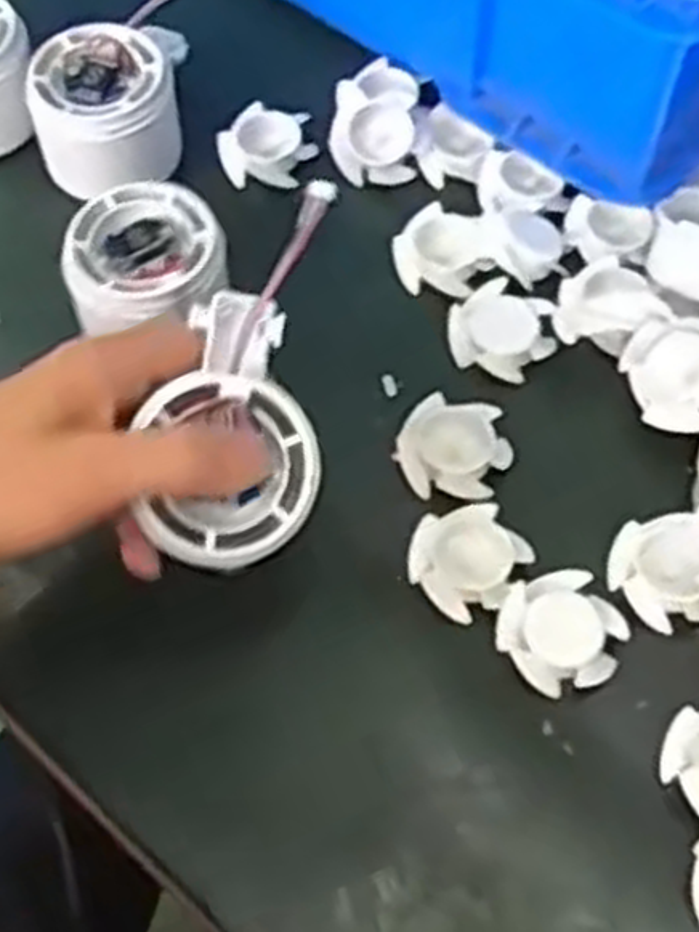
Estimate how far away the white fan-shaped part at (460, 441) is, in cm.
45.2
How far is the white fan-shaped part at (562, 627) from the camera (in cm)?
41.5
